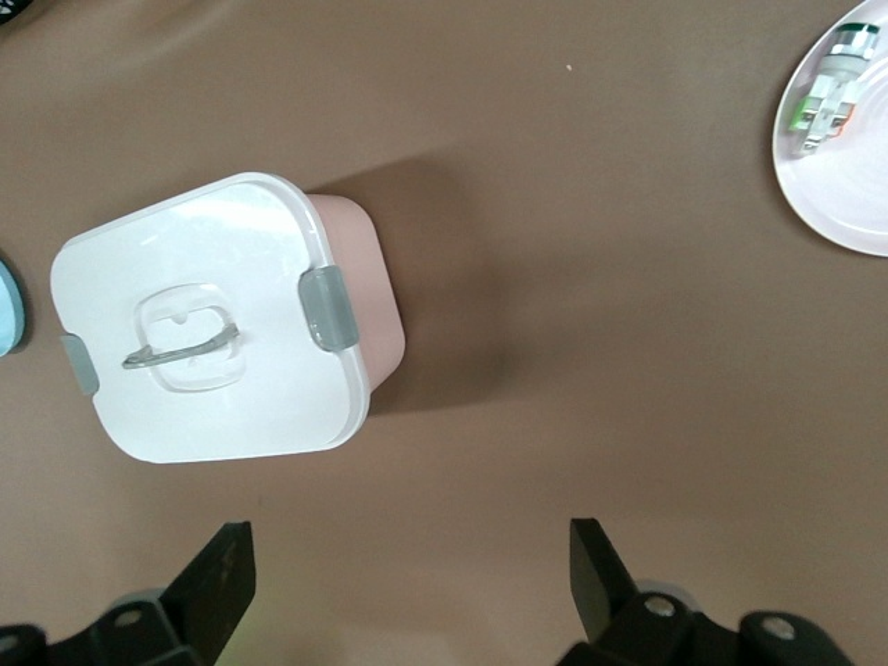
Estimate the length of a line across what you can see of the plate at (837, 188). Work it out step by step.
Real span ≈ 14.5 cm
Opposite edges: (830, 28), (830, 239)
Span in the image = 239 - 28 = 211 px
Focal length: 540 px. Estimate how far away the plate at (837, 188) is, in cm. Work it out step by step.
Distance = focal length × real span / span in the image = 540 × 14.5 / 211 = 37.1 cm
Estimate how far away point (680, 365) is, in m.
0.479
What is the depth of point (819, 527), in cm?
47.2
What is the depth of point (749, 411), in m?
0.468
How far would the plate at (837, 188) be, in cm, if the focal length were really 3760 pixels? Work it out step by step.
Distance = focal length × real span / span in the image = 3760 × 14.5 / 211 = 258.4 cm
